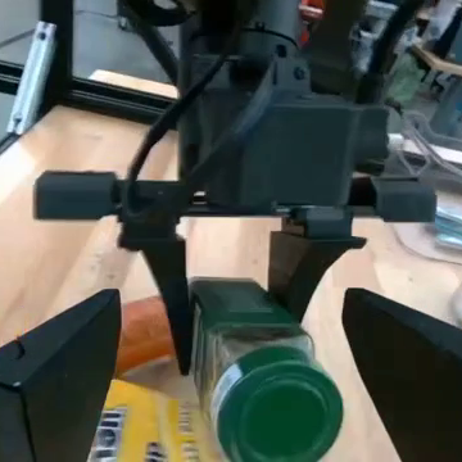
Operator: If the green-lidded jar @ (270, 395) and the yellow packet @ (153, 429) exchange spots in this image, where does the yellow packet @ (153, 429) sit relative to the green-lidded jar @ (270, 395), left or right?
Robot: right
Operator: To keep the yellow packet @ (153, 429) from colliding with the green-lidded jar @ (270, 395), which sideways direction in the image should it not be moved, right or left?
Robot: right
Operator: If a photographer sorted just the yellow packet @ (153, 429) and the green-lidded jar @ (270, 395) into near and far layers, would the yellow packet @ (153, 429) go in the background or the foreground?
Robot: the background
